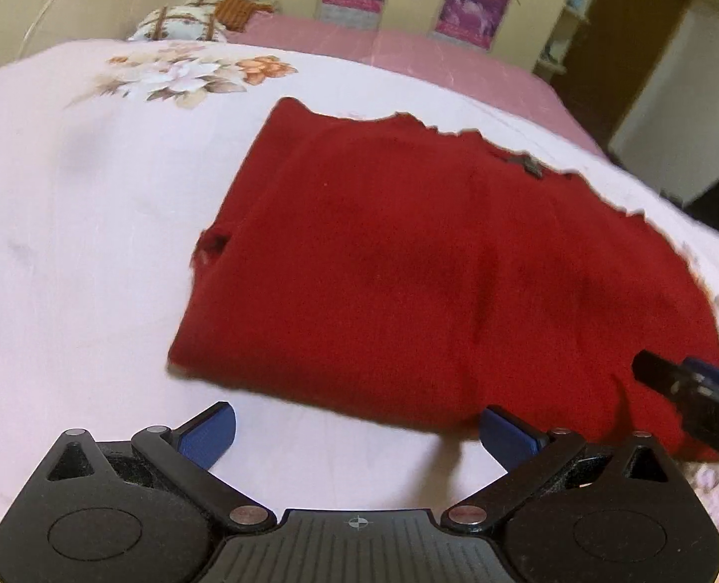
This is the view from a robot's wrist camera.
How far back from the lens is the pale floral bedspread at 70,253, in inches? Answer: ~6.5 in.
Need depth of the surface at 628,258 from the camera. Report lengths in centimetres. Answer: ~25.1 cm.
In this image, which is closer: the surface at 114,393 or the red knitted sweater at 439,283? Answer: The surface at 114,393.
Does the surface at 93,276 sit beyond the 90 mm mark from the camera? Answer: Yes.
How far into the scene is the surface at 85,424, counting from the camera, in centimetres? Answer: ~11.8 cm.
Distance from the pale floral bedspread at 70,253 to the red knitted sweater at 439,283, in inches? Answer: ~8.1 in.
